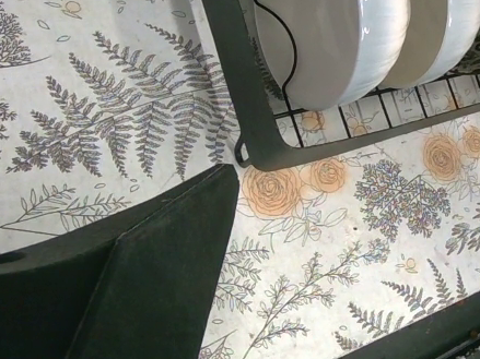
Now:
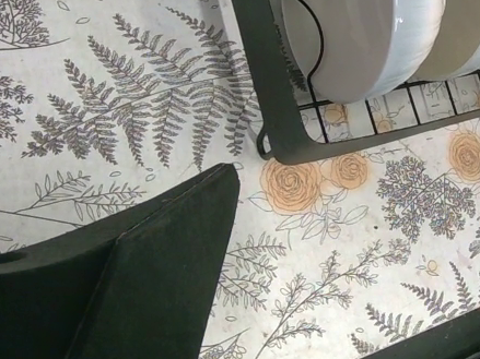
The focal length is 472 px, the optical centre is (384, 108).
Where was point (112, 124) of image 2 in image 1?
[95, 138]
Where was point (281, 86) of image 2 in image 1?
[257, 96]
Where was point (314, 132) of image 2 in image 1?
[291, 139]
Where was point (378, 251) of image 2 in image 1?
[358, 251]
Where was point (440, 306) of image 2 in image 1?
[419, 301]
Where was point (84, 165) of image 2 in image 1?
[69, 178]
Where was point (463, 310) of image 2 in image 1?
[442, 305]
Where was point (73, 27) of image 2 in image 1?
[54, 45]
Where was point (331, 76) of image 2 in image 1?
[305, 85]
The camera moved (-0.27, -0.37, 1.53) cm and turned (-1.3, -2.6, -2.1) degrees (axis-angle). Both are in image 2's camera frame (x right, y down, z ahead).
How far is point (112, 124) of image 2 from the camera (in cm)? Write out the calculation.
Same point in image 1: (95, 138)
Lens distortion: small
Corrected for the turn = (95, 138) rotated by (1.3, 2.6, 2.1) degrees = (123, 117)
Disparity in x = 123 - 112 = 11 px
Pixels from centre = 123 - 384 = -261 px
Depth = (focal length * move right - pixels from centre * move ahead) / disparity = (472 * (-0.27) - (-261) * 1.53) / 11 = (-127.44 - (-399.33)) / 11 = 271.89 / 11 = 24.7 cm
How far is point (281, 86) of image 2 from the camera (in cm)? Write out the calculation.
Same point in image 1: (257, 96)
Lens distortion: small
Corrected for the turn = (257, 96) rotated by (1.3, 2.6, 2.1) degrees = (280, 81)
Disparity in y = 81 - 86 = -5 px, too small to triangulate
Estimated depth ≈ 23.5 cm
